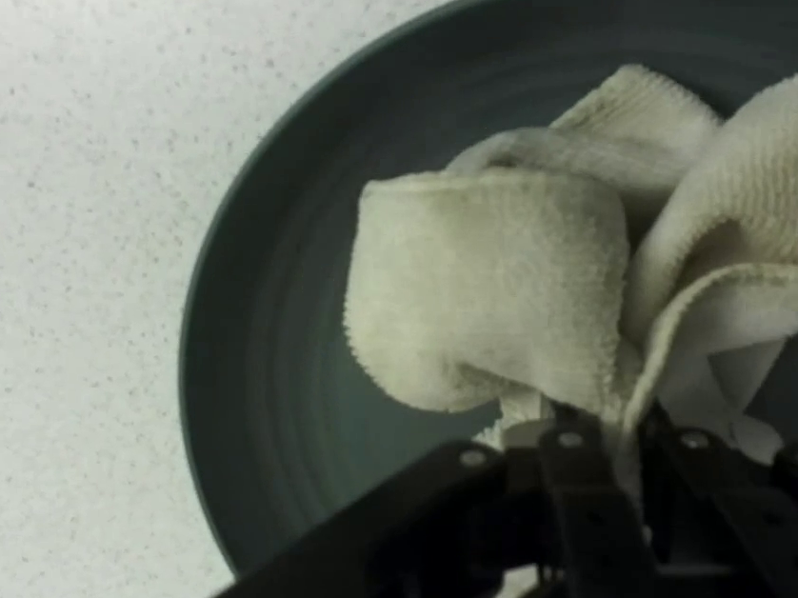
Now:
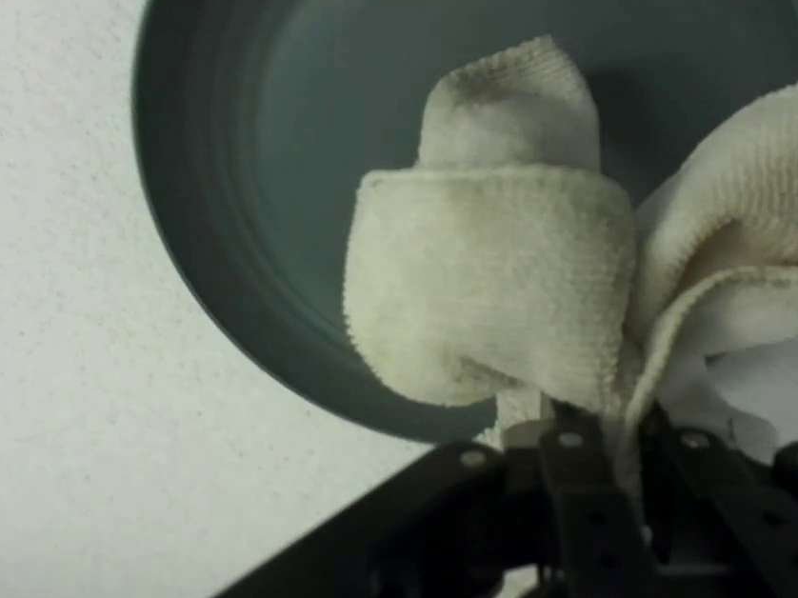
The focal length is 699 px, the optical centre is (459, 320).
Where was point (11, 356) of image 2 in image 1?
[10, 582]
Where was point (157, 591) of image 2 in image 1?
out of view
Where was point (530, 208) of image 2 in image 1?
moved
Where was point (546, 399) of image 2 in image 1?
moved
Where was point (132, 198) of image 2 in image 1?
[175, 422]
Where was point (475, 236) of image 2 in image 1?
moved
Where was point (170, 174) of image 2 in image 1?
[222, 416]
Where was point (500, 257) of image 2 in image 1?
moved
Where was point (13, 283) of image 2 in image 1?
[24, 501]
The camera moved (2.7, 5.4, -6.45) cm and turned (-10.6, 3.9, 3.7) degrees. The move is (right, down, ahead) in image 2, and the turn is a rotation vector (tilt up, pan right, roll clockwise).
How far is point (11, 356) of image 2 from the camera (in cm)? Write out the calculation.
Match in image 1: (10, 582)
Lens distortion: small
With the camera's turn undone = (10, 582) rotated by (10.6, -3.9, -3.7) degrees = (-19, 480)
Disparity in y = 480 - 356 = 124 px
Pixels from centre = 480 - 320 = 160 px
Depth = (focal length * move down - pixels from centre * move ahead) / disparity = (699 * 5.4 - 160 * (-6.45)) / 124 = (3774.6 - (-1032)) / 124 = 4806.6 / 124 = 38.8 cm
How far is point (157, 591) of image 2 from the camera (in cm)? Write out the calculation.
Match in image 1: out of view, so can't triangulate
Depth by eye: about 47.9 cm
